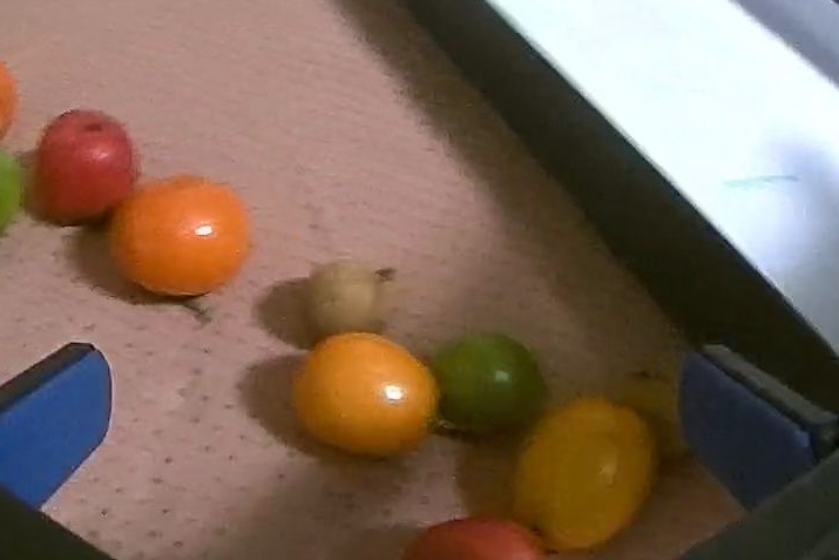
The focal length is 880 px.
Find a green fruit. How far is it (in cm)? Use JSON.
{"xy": [493, 385], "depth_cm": 21.2}
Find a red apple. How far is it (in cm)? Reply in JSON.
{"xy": [82, 162], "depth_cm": 25.6}
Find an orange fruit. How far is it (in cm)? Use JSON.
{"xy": [180, 231], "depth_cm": 23.3}
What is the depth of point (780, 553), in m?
0.068
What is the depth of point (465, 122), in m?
0.319
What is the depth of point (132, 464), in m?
0.208
